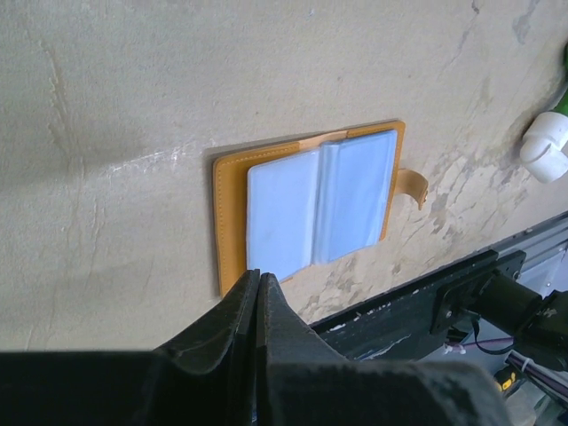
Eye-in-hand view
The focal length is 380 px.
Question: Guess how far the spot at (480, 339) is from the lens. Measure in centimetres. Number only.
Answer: 53.6

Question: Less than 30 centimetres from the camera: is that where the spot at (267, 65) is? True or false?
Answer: true

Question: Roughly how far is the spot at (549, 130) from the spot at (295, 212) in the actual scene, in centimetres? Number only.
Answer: 31.1

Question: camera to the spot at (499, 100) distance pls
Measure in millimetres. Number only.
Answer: 360

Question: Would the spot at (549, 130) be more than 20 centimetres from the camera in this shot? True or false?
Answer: true

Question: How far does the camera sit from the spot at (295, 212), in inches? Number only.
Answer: 9.9

